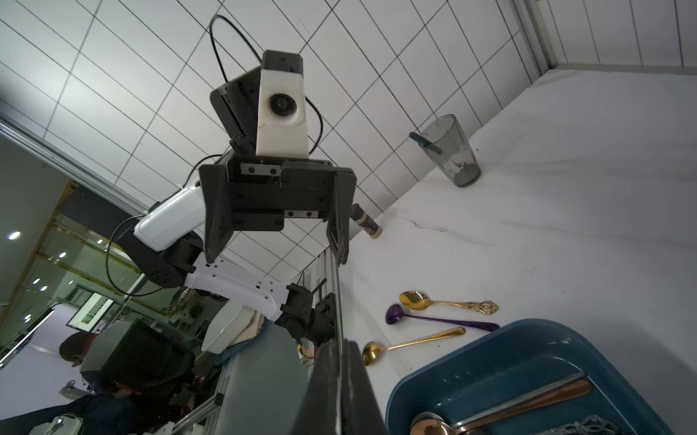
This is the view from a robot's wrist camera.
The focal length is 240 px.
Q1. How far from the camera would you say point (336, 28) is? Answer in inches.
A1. It's about 21.6 inches away.

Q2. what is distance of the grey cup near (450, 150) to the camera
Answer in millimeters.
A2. It's 496 millimeters away.

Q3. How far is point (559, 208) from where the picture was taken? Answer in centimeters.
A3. It's roughly 37.6 centimeters from the lens.

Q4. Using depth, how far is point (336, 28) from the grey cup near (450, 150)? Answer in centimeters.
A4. Just about 36.0 centimeters.

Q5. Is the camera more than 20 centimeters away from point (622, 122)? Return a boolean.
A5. true

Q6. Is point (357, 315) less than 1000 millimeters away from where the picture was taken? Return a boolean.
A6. true

